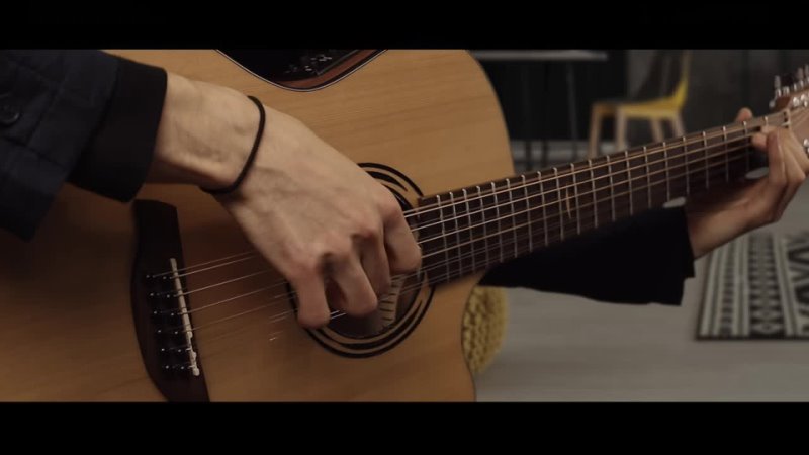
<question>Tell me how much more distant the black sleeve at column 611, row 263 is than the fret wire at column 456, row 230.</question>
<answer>Close to 23.2 centimeters.</answer>
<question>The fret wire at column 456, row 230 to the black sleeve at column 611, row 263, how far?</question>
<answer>That's roughly 28.5 centimeters.</answer>
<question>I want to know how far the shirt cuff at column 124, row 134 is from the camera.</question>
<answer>It's 92.1 centimeters away.</answer>
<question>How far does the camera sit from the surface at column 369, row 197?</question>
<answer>Maybe 98.0 centimeters.</answer>
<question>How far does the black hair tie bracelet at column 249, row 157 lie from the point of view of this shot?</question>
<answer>95.5 centimeters, roughly.</answer>
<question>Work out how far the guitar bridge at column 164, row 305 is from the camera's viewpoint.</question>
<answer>Roughly 99.2 centimeters.</answer>
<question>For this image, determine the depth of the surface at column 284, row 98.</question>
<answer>That's 106.5 centimeters.</answer>
